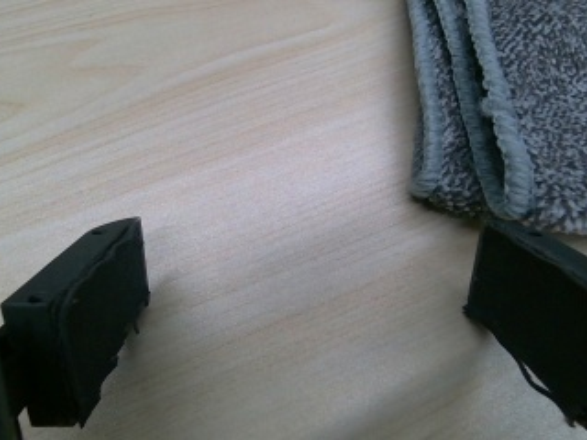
Q1. How far does the camera sit from point (x=160, y=275), in cm? Leave out the unit.
A1. 10.6

Q2. Please estimate how far point (x=160, y=275) lies from point (x=298, y=389). Measure in cm. Leave out the unit.
A2. 4.6

Q3. Give me the range from the camera to point (x=554, y=301). Measure in cm. Leave out the unit.
A3. 7.1

